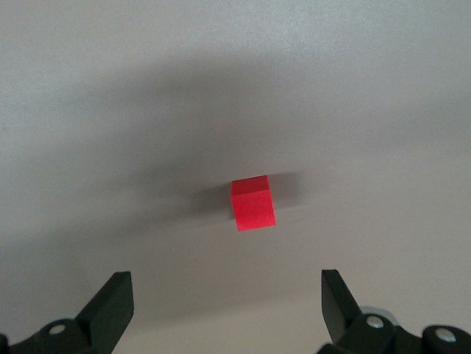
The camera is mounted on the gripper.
fingertip move to the red cube = 1.4cm right, 1.1cm up, 11.7cm forward
